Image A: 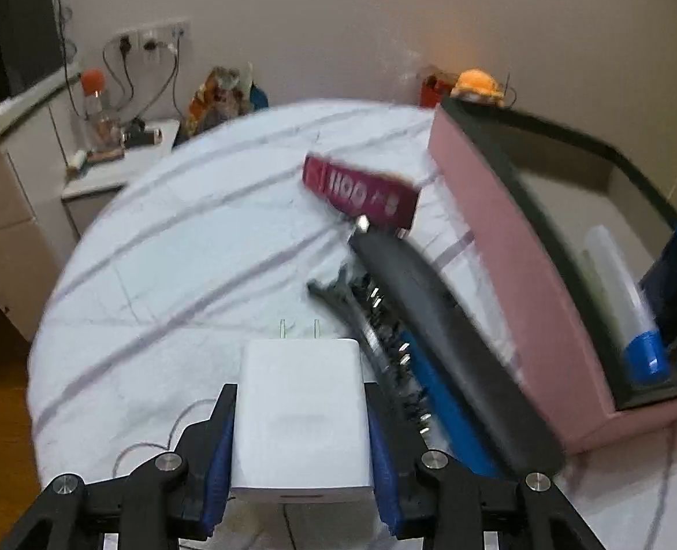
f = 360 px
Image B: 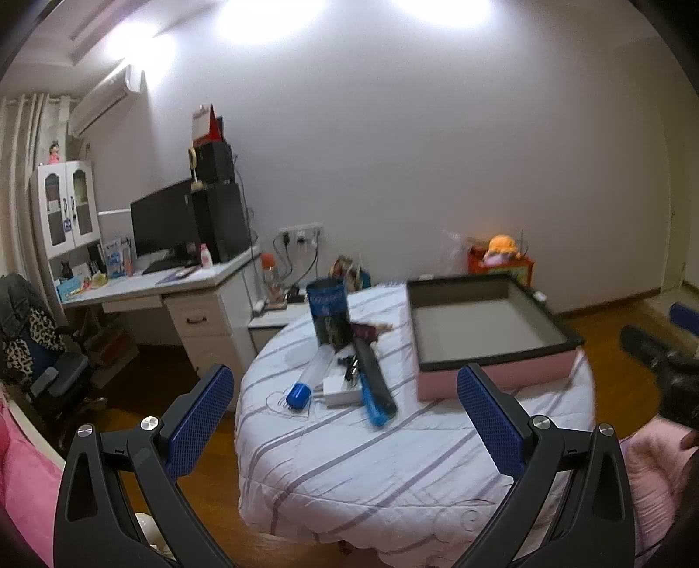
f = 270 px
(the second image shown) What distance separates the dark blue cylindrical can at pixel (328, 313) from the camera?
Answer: Around 43.2 cm.
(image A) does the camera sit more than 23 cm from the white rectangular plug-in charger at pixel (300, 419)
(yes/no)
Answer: No
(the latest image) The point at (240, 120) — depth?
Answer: Roughly 121.8 cm.
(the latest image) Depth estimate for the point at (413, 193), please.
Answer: About 130.7 cm from the camera.
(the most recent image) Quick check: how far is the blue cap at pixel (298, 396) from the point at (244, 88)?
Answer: Roughly 159.3 cm in a straight line.
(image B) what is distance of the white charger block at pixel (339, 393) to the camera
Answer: Looks like 32.6 cm.
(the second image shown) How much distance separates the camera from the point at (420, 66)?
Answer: I'd say 104.6 cm.
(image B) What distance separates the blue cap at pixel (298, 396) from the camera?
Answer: The blue cap at pixel (298, 396) sits about 32.6 cm away.
